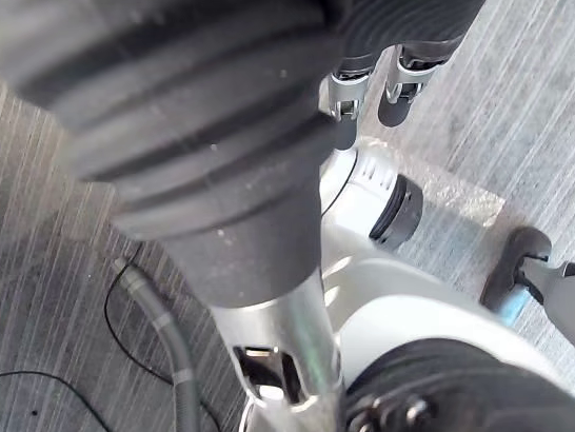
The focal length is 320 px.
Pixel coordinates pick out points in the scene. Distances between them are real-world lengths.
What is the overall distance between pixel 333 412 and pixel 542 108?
62.9 centimetres

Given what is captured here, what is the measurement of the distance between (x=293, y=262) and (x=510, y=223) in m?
0.628

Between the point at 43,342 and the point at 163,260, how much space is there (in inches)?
13.52

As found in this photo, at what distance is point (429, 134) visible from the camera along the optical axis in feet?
1.787

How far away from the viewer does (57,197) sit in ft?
1.914

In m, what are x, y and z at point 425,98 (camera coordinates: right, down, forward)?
(0.220, -0.188, 0.533)

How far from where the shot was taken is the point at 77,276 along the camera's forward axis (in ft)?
2.002

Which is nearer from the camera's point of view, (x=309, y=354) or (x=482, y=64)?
(x=309, y=354)

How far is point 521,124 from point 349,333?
0.574 m

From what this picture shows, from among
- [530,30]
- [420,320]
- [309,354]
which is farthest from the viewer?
[530,30]

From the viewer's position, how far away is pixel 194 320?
2.019 ft

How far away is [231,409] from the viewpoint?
65.2 centimetres

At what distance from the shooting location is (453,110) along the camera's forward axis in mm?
536

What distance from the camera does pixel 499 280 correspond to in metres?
0.571

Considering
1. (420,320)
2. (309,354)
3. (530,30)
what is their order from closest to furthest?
(309,354)
(420,320)
(530,30)

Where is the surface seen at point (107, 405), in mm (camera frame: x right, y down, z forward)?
(-392, 413, 662)

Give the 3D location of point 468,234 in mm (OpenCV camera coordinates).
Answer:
(307, 32, 572)

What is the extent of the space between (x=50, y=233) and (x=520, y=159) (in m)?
0.856

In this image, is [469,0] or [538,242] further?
[538,242]

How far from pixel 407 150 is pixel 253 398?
0.535 metres

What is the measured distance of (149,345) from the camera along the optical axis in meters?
0.629

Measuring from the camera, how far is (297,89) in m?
0.052

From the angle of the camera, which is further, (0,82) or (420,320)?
(0,82)
